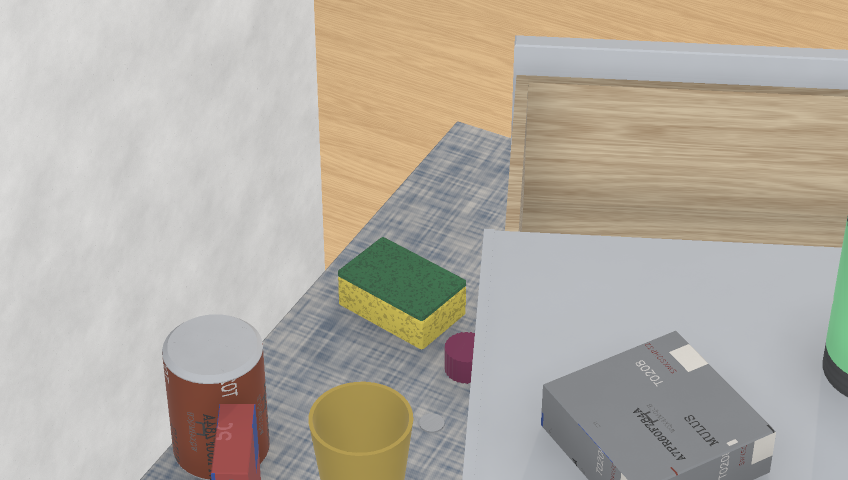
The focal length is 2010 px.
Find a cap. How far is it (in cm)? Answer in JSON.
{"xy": [459, 356], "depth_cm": 159.0}
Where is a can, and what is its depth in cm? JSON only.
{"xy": [210, 380], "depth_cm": 144.8}
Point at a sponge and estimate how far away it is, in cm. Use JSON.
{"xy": [402, 292], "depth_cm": 162.7}
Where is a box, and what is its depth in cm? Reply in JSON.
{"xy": [656, 418], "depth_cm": 96.5}
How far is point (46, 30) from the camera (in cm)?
150.9
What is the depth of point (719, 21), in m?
3.100
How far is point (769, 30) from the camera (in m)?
3.081
